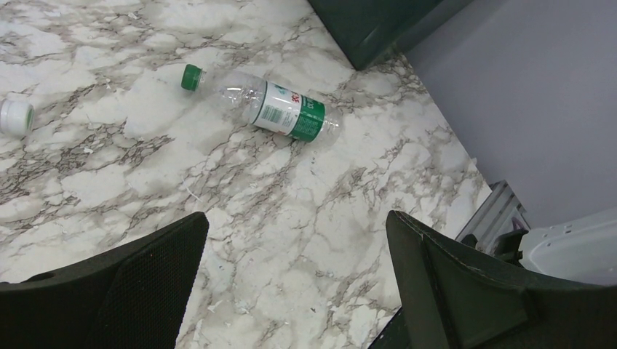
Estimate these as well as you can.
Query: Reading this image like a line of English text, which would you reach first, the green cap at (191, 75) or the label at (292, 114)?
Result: the green cap
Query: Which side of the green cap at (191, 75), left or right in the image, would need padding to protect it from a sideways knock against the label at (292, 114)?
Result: right
